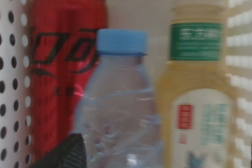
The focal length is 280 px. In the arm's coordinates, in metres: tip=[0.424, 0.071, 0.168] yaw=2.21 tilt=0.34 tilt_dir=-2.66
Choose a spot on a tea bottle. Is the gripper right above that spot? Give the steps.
Tea bottle: pixel (197, 105)
Spot straight below the gripper: (163, 122)
Error right in the image: about 0.025 m
Error up in the image: about 0.010 m
Image right, in the arm's axes = (cos(yaw), sin(yaw)) = (cos(2.21), sin(2.21)) = (-0.597, 0.803)
Image up, in the arm's axes = (-sin(yaw), cos(yaw)) = (-0.803, -0.597)
Move = error right * image right + error up * image up = 0.025 * (-0.597, 0.803) + 0.010 * (-0.803, -0.597) = (-0.023, 0.014) m
Target = tip + move = (0.424, 0.071) + (-0.023, 0.014) = (0.401, 0.085) m
Length of the move = sqrt((-0.023)^2 + 0.014^2) = 0.027 m
Lined up (within 0.02 m)? 0.027 >= 0.02, so no
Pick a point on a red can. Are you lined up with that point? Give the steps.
Red can: pixel (67, 56)
Spot straight below the gripper: (163, 122)
Error right in the image: about -0.070 m
Error up in the image: about 0.048 m
Image right, in the arm's axes = (cos(yaw), sin(yaw)) = (cos(2.21), sin(2.21)) = (-0.597, 0.803)
Image up, in the arm's axes = (-sin(yaw), cos(yaw)) = (-0.803, -0.597)
Move = error right * image right + error up * image up = -0.070 * (-0.597, 0.803) + 0.048 * (-0.803, -0.597) = (0.003, -0.085) m
Target = tip + move = (0.424, 0.071) + (0.003, -0.085) = (0.427, -0.014) m
Length of the move = sqrt(0.003^2 + (-0.085)^2) = 0.085 m
Lined up (within 0.02 m)? 0.085 >= 0.02, so no
